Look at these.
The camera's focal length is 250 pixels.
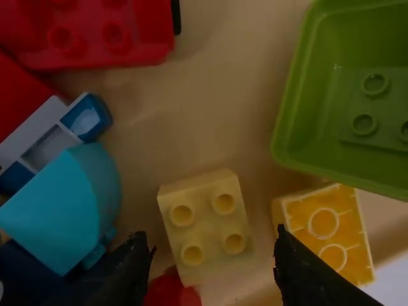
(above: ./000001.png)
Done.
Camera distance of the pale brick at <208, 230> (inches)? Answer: 3.9
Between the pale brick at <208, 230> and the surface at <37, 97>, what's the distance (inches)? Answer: 3.1
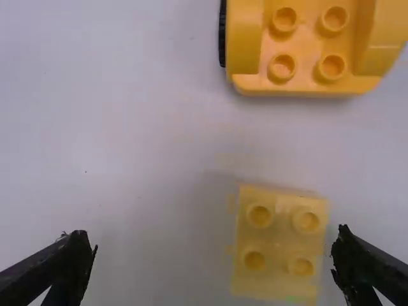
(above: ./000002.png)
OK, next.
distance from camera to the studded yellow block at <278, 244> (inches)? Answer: 3.5
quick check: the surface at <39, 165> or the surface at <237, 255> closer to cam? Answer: surface at <237, 255>
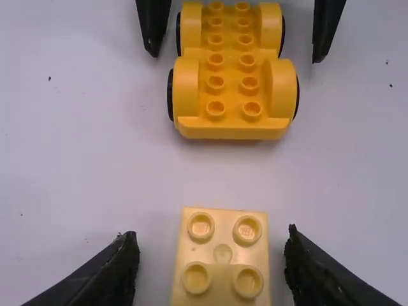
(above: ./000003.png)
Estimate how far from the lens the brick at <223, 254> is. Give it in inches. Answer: 3.3
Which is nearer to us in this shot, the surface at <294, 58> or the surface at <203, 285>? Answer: surface at <203, 285>
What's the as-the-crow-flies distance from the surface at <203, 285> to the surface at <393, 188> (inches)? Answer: 4.0
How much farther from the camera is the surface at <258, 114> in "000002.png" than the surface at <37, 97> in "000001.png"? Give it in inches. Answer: 0.9
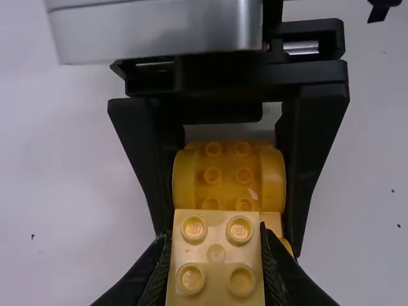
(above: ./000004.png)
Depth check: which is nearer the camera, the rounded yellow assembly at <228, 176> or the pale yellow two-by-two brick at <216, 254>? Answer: pale yellow two-by-two brick
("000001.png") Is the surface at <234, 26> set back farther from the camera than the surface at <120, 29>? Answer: Yes.
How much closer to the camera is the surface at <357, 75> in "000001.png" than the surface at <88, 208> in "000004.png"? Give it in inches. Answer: 1.7
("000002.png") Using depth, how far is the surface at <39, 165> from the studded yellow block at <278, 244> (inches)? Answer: 4.6
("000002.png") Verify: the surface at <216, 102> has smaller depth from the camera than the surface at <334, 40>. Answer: No.
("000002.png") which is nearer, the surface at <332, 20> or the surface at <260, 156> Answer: surface at <332, 20>
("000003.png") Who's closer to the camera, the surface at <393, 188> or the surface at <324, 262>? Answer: surface at <324, 262>
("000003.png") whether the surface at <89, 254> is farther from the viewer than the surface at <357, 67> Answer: No.
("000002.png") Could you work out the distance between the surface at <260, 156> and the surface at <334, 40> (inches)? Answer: 2.0
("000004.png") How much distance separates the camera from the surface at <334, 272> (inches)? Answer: 5.0
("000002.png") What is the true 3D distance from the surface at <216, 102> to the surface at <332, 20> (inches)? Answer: 2.1
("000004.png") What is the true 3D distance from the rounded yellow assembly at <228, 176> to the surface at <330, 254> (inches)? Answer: 2.7
